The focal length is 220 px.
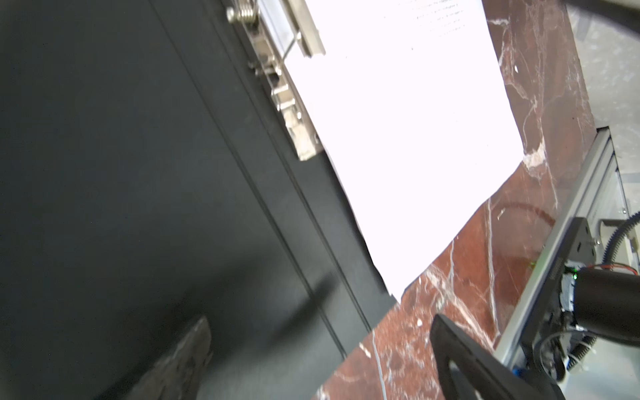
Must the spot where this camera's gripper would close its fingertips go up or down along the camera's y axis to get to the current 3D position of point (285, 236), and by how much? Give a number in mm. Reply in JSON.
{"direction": "up", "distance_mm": 33}

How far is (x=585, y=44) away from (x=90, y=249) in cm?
61.8

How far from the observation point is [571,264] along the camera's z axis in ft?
0.844

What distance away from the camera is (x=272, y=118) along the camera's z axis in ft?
0.372

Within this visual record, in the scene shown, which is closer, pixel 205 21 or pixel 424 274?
pixel 205 21

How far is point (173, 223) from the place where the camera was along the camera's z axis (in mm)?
93

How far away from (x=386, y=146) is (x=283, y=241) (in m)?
0.087

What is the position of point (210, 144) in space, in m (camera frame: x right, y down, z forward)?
(-0.048, -0.023, 0.100)

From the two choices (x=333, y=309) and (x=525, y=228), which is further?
(x=525, y=228)

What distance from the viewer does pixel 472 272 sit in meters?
0.192

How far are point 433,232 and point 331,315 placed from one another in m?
0.096

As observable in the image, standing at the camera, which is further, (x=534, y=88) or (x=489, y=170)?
(x=534, y=88)

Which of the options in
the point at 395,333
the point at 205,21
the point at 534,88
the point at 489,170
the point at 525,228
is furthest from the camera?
the point at 534,88

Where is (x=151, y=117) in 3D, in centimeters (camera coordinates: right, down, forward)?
(-6.8, -3.1, 9.1)

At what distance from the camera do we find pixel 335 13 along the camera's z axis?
0.428 ft

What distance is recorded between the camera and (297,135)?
11.9 cm

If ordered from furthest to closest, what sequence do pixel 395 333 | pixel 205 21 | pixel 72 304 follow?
pixel 395 333, pixel 205 21, pixel 72 304

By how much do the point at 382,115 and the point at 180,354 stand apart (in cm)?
15.0

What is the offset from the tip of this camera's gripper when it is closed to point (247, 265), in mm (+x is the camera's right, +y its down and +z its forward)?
(-33, -22, 12)

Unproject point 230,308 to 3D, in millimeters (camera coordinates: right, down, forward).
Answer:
(-40, 46, 102)

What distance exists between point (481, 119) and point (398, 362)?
20.0 cm

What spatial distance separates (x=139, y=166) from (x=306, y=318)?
0.330ft

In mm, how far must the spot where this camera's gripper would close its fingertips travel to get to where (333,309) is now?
35

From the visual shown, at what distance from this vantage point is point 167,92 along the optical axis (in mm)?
93

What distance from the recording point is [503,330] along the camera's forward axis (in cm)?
21.3

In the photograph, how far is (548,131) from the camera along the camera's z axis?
0.275 metres

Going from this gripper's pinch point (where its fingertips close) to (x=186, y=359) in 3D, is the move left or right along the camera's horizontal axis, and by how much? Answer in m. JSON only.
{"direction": "left", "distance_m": 0.047}
